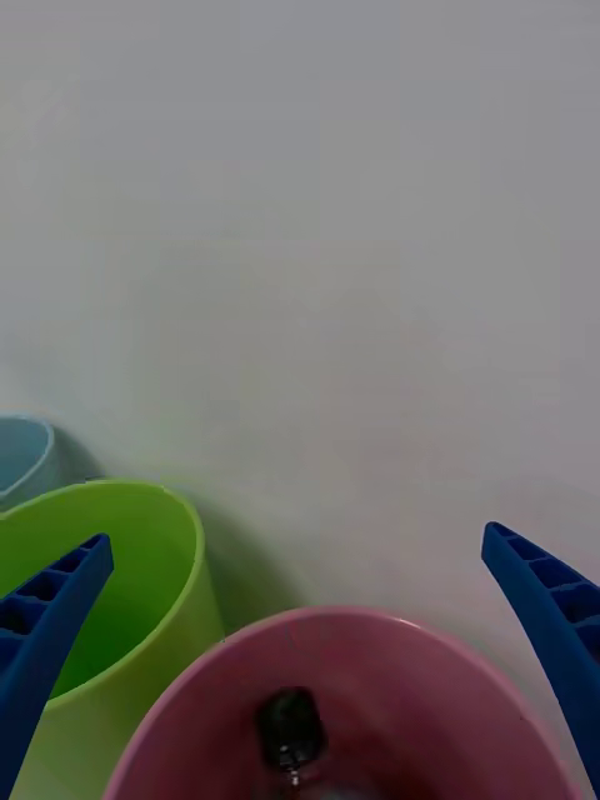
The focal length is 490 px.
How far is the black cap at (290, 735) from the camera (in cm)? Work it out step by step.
Real size ≈ 3.7 cm
Endpoints: (276, 692), (301, 765)
Size in the image = √((301 − 276)² + (765 − 692)²) = 77 px
Depth = focal length × real size ÷ size in the image = 490 × 3.7 ÷ 77 = 23.5 cm
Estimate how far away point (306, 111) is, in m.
0.185
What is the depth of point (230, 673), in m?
0.227
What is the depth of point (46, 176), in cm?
28.5
